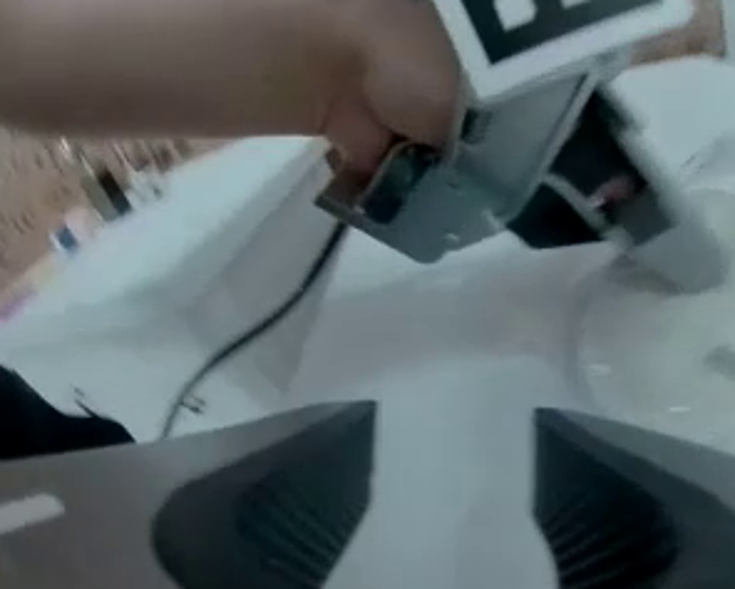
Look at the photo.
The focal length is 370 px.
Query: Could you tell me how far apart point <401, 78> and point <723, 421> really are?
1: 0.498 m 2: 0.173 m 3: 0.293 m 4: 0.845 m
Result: 2
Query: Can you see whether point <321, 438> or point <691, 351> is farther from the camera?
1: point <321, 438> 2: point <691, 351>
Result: 2
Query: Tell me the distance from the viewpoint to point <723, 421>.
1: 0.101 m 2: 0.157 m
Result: 1
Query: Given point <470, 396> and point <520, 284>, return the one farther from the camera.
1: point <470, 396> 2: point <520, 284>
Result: 2
